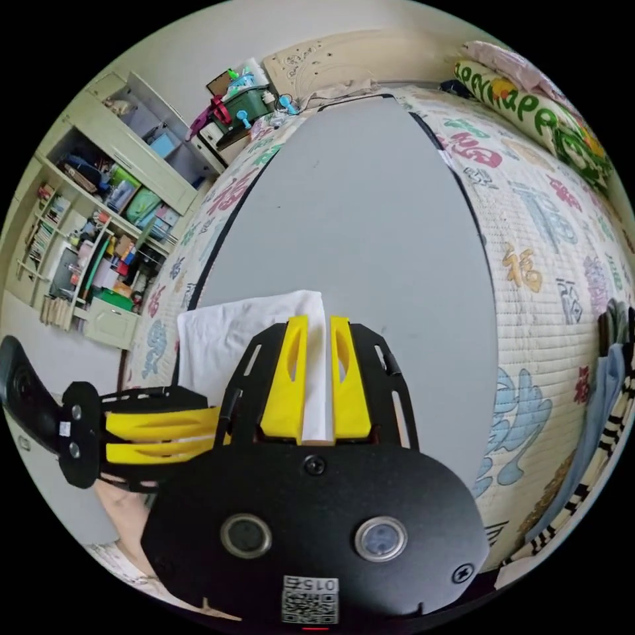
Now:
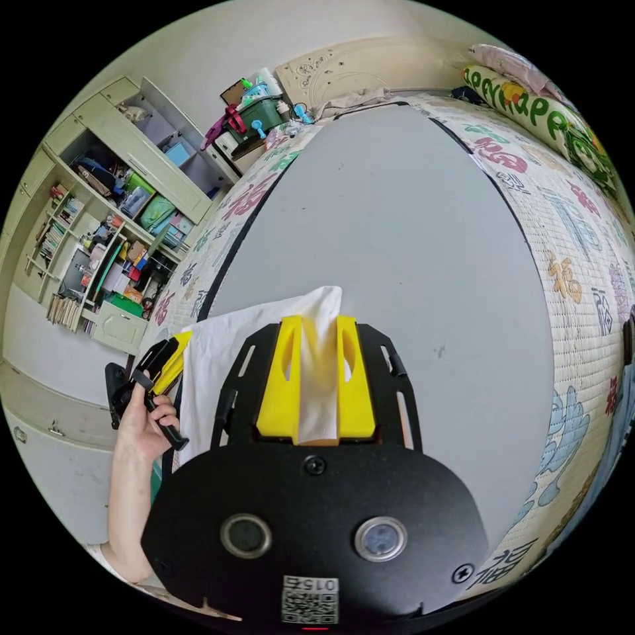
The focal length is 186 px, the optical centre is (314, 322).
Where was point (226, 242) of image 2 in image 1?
[211, 237]
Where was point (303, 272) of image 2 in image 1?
[276, 266]
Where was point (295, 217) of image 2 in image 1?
[272, 215]
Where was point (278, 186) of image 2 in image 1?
[259, 181]
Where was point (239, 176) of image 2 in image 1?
[224, 166]
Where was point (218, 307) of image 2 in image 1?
[206, 299]
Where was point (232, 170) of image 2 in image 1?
[217, 161]
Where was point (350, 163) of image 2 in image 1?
[325, 161]
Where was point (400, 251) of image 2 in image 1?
[356, 246]
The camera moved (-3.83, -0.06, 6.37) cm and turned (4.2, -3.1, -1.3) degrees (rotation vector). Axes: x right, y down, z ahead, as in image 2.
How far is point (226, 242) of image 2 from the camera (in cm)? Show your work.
In image 1: (211, 237)
Lens distortion: too large to triangulate
Estimated depth ≈ 62.1 cm
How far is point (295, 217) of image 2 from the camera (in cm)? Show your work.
In image 1: (272, 215)
Lens distortion: too large to triangulate
Estimated depth ≈ 44.3 cm
